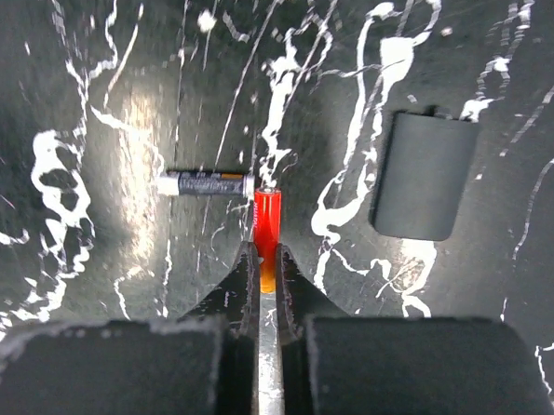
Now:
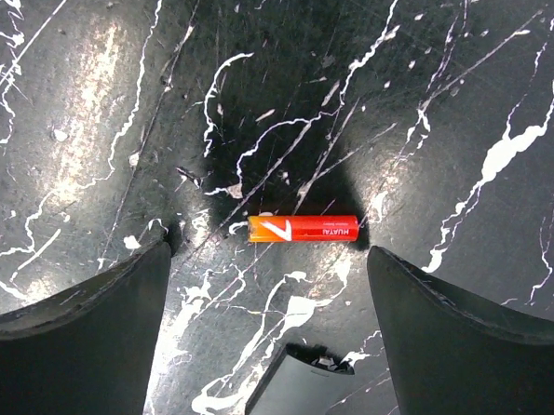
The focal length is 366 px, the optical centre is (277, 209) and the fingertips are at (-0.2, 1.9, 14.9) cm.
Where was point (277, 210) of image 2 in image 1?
out of view
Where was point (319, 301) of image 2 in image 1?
[415, 37]
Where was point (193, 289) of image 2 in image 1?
[279, 62]
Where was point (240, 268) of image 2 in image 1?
[321, 18]
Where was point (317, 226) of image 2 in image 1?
out of view
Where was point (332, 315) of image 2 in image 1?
[435, 55]
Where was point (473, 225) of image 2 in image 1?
out of view
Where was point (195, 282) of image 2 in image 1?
[279, 50]
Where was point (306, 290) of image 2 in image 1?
[397, 28]
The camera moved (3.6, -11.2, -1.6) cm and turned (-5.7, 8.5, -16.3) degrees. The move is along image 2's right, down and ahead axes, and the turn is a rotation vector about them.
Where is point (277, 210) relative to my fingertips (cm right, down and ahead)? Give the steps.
In image 1: out of view, so can't triangulate
Depth by eye ≈ 14.8 cm
Right of the camera = (x - centre x) * depth / focal length = (277 - 277) * 14.8 / 366 = 0.0 cm
Down from the camera = (y - centre y) * depth / focal length = (210 - 209) * 14.8 / 366 = 0.0 cm
Offset = (right, down, depth) - fingertips = (0.0, 0.0, 14.8) - (-0.2, 1.9, 14.9) = (0.2, -1.9, -0.1) cm
Between the fingers? maybe
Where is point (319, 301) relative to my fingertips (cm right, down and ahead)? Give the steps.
In image 1: (415, 37)
Lens distortion: small
Corrected for the turn = (415, 37) rotated by (5.7, -8.5, 16.3) degrees = (408, 40)
Parallax in y = 40 - 301 = -261 px
Pixels from centre = 40 - 209 = -169 px
Depth = (focal length * move down - pixels from centre * move ahead) / parallax = (366 * (-11.2) - (-169) * (-1.6)) / (-261) = (-4099.2 - 270.4) / (-261) = -4369.6 / (-261) = 16.7 cm
Right of the camera = (x - centre x) * depth / focal length = (319 - 277) * 16.7 / 366 = 1.9 cm
Down from the camera = (y - centre y) * depth / focal length = (301 - 209) * 16.7 / 366 = 4.2 cm
Offset = (right, down, depth) - fingertips = (1.9, 4.2, 16.7) - (-0.2, 1.9, 14.9) = (2.1, 2.3, 1.8) cm
Between the fingers? no
